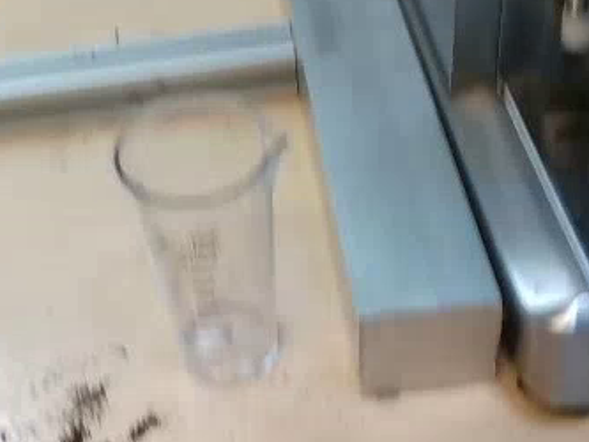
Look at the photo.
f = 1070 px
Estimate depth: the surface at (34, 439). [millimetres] 406 millimeters
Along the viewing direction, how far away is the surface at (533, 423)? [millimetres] 399 millimeters
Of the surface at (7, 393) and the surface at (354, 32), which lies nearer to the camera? the surface at (7, 393)
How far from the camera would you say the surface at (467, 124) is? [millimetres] 440 millimeters
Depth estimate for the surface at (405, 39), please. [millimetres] 488 millimeters
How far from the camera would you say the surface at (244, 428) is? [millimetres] 404 millimeters
